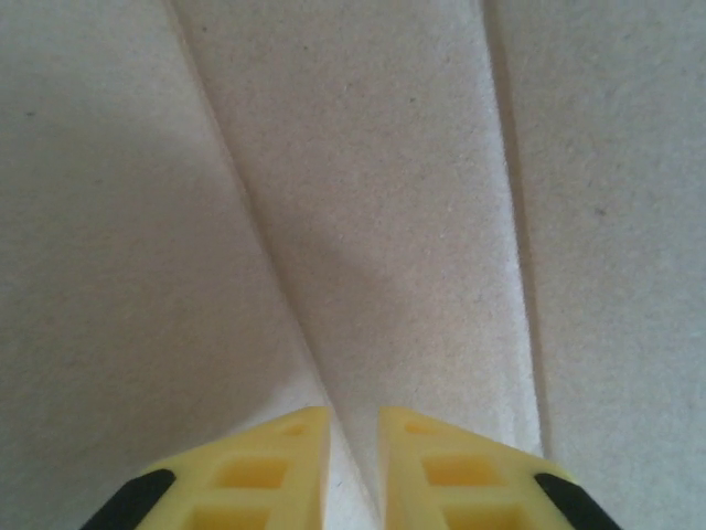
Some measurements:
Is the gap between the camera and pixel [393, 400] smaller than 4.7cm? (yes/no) No.
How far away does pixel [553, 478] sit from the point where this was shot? 6.2cm.
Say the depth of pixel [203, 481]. 6.2cm.
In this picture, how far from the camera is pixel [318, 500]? 6.9cm.
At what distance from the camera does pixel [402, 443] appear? 7.2cm.
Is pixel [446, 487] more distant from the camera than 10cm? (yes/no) No.
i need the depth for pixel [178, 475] 6.3cm.
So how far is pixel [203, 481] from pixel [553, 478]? 5.0cm.
